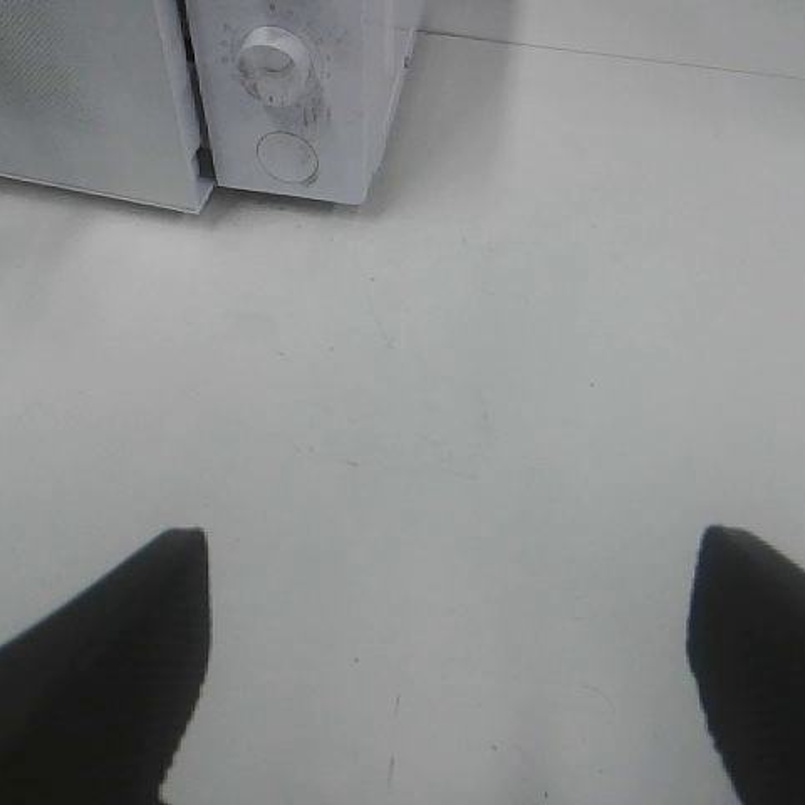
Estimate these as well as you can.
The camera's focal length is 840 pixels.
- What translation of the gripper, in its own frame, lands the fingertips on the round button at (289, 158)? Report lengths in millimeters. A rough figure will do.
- Should be 89 mm to the left, 13 mm up and 408 mm forward.
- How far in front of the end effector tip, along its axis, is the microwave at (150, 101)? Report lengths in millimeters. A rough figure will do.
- About 402 mm along the axis.
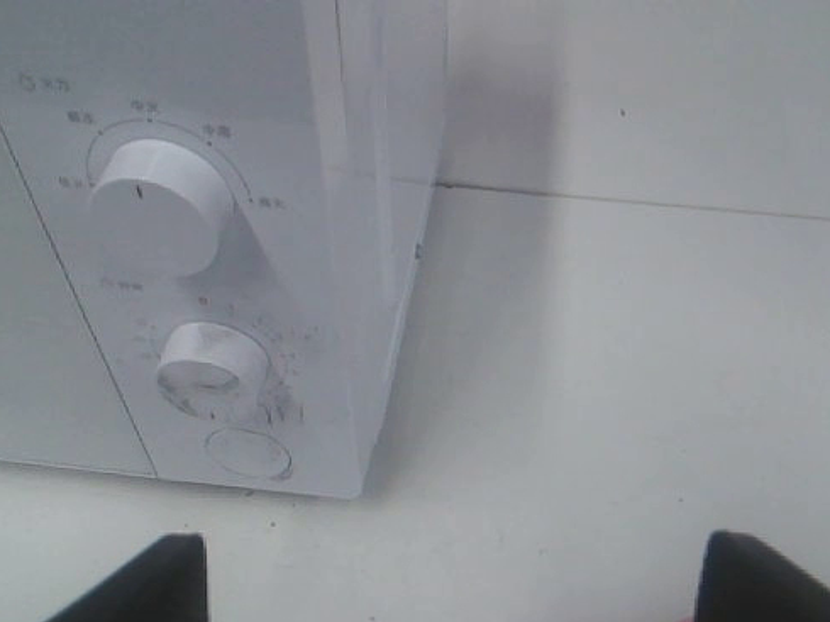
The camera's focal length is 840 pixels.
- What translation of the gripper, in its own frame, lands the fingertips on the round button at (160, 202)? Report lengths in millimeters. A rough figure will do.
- Should be 78 mm to the left, 33 mm up and 135 mm forward.
